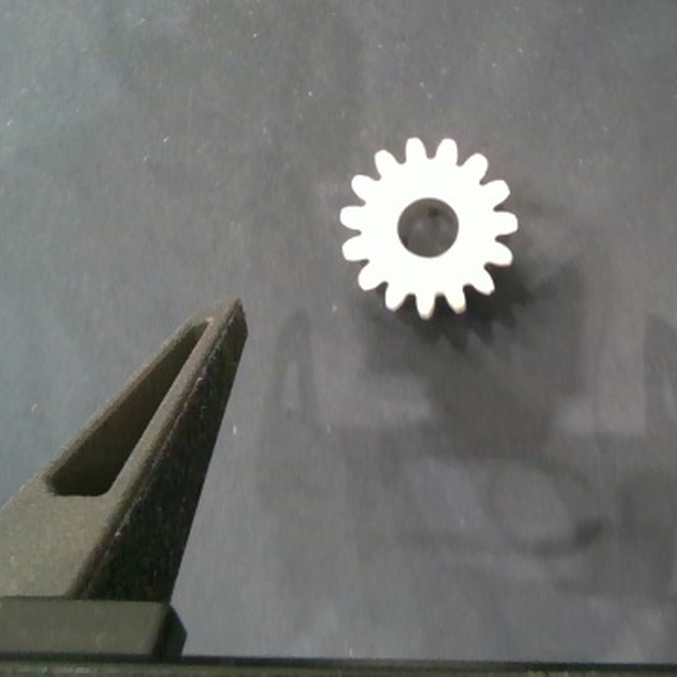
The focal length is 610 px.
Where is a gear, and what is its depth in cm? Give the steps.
Location: (431, 179)
Opposite edges: (344, 224), (511, 233)
Size in the image = √((511 − 344)² + (233 − 224)²) = 167 px
Physical size ≈ 4.0 cm
Distance = focal length × physical size ÷ size in the image = 610 × 4.0 ÷ 167 = 14.6 cm
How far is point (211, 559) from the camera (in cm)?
18.1
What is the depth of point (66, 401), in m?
0.177
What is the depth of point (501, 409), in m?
0.176
